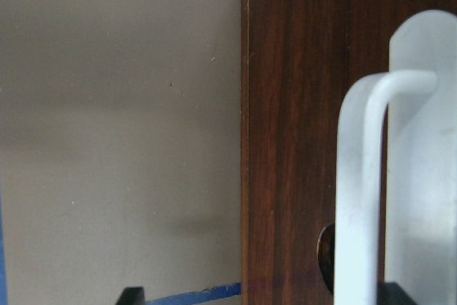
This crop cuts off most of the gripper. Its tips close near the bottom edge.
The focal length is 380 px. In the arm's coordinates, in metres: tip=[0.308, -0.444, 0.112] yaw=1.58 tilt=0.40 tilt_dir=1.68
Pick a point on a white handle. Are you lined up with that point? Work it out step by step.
White handle: pixel (422, 87)
Where the gripper would land: (183, 228)
Error right in the image ≈ 0.035 m
Error up in the image ≈ 0.082 m
Image right, in the arm's axes = (cos(yaw), sin(yaw)) = (cos(1.58), sin(1.58)) = (-0.009, 1.000)
Image up, in the arm's axes = (-sin(yaw), cos(yaw)) = (-1.000, -0.009)
Move = error right × image right + error up × image up = 0.035 × (-0.009, 1.000) + 0.082 × (-1.000, -0.009) = (-0.082, 0.034) m
New position = tip + move = (0.308, -0.444) + (-0.082, 0.034) = (0.226, -0.410) m
Length of the move = √((-0.082)² + 0.034²) = 0.089 m
Lined up (within 0.02 m)? 0.089 ≥ 0.02, so no
